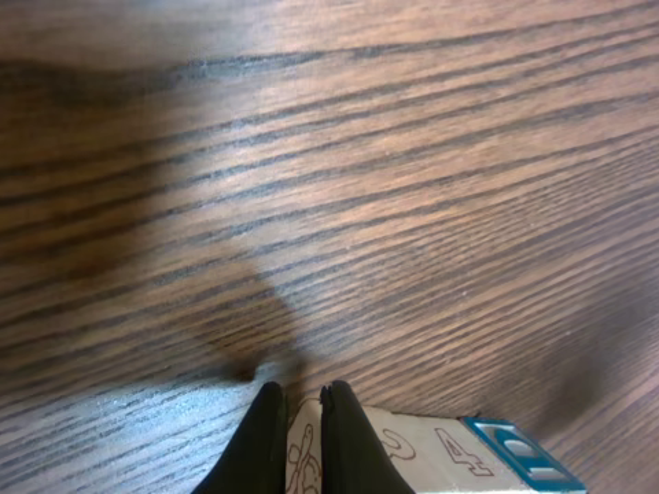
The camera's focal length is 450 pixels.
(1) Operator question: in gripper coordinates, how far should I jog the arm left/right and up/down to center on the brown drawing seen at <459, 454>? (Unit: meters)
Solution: 0.044 meters right and 0.031 meters down
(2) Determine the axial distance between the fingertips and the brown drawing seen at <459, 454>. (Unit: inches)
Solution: 0.5 inches
